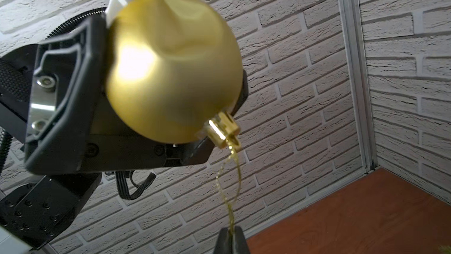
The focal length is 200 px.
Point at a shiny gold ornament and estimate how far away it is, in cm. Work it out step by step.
Position in the image: (173, 80)
Edges: (109, 62), (242, 73)
Apparent span = √((242 - 109)² + (73 - 62)²) = 133 px
True span ≈ 5.3 cm
Distance = focal length · true span / apparent span = 200 · 5.3 / 133 = 8.0 cm
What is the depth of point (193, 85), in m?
0.075
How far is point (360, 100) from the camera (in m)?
0.642
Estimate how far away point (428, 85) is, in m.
0.456
